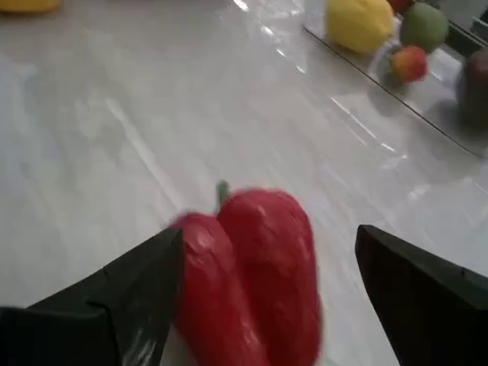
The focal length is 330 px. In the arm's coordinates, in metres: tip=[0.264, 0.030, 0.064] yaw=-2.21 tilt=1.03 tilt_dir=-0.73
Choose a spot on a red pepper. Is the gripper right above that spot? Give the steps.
Red pepper: at (282, 260)
Going straight down, the gripper lands at: (253, 273)
Gap right in the image ≈ 0.011 m
Gap up in the image ≈ 0.004 m
Image right, in the arm's axes = (cos(yaw), sin(yaw)) = (cos(-2.21), sin(-2.21)) = (-0.597, -0.803)
Image up, in the arm's axes = (-sin(yaw), cos(yaw)) = (0.803, -0.597)
Move = gap right × image right + gap up × image up = 0.011 × (-0.597, -0.803) + 0.004 × (0.803, -0.597) = (-0.003, -0.011) m
Goal = tip + move = (0.264, 0.030) + (-0.003, -0.011) = (0.261, 0.019) m
Distance to move = √((-0.003)² + (-0.011)²) = 0.011 m
Lined up (within 0.02 m)? 0.011 < 0.02, so yes
